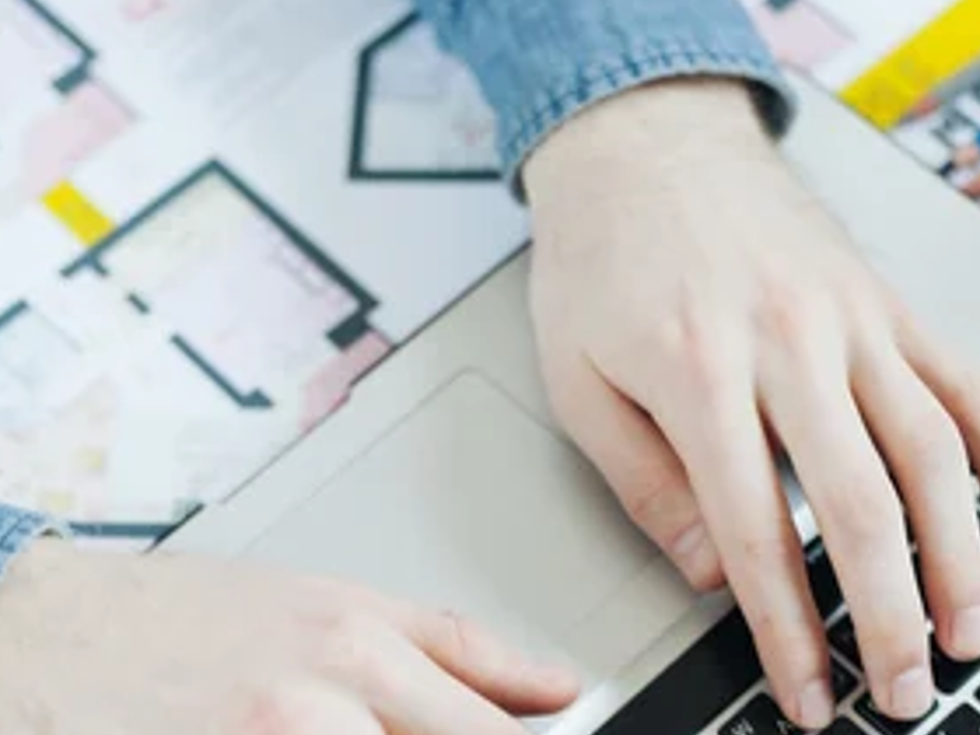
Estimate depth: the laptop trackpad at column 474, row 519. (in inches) It's about 28.8 in away.
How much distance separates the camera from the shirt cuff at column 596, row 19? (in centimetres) 78.4 cm or so.
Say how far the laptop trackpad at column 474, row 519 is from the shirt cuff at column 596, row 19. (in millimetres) It comes to 149 mm.
